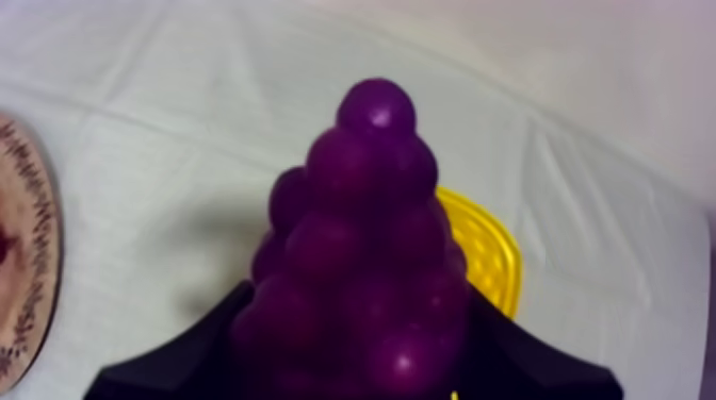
foreground pick, the spot at pixel (621, 140) vs the spot at pixel (147, 168):
the spot at pixel (147, 168)
range to the spot at pixel (51, 69):
13 inches
sensor-to-spot at pixel (619, 243) distance:
18 inches
the spot at pixel (64, 149) distance from lens:
13 inches
the spot at pixel (644, 273) range from camera:
18 inches
the spot at pixel (52, 86) z distance from camera:
13 inches
3D distance between the spot at pixel (644, 273) and the spot at pixel (51, 69):
30 inches
direct distance the spot at pixel (621, 140)–the spot at pixel (64, 149):
26 inches
